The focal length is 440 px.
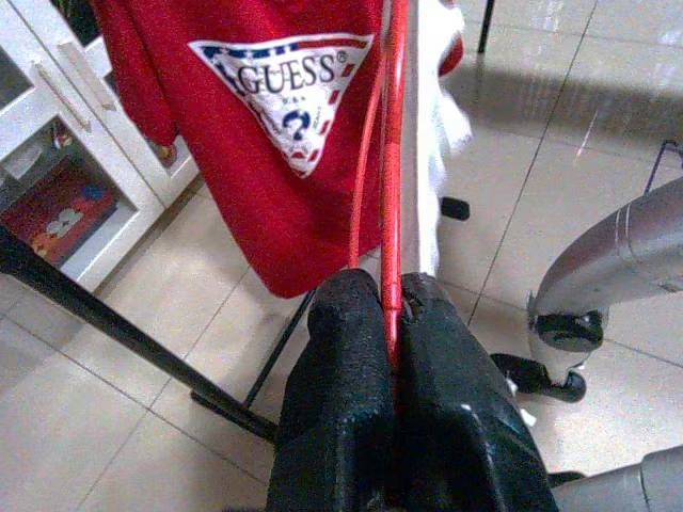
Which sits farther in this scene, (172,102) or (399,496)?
(172,102)

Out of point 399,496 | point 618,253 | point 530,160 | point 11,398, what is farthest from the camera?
point 530,160

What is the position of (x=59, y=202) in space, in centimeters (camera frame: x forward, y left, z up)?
(103.2, 69.9, 13.1)

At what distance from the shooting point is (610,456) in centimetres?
78.6

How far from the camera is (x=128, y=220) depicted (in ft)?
3.62

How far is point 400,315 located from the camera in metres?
0.08

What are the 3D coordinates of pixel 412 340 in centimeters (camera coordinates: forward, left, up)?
(7.0, -1.1, -1.4)

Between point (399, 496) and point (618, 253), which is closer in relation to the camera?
point (399, 496)

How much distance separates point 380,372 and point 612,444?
93.8 cm

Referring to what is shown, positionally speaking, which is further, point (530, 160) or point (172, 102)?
point (530, 160)

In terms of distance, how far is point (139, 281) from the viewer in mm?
1100

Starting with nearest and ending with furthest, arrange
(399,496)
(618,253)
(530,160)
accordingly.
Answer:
(399,496) < (618,253) < (530,160)

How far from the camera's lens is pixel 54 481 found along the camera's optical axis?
34.02 inches

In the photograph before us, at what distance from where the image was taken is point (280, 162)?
25.60 inches

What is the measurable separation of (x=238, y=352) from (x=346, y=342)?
37.67 inches

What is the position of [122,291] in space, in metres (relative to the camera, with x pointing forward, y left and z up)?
(1.087, 0.572, -0.090)

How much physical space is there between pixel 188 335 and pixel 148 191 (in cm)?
39.3

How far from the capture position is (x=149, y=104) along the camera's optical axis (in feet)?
1.70

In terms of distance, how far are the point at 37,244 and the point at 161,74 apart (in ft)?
2.45

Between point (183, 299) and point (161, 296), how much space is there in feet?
0.20

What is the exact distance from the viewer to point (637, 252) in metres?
0.43

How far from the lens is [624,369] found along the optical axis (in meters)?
0.87

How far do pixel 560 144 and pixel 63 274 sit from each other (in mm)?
1274
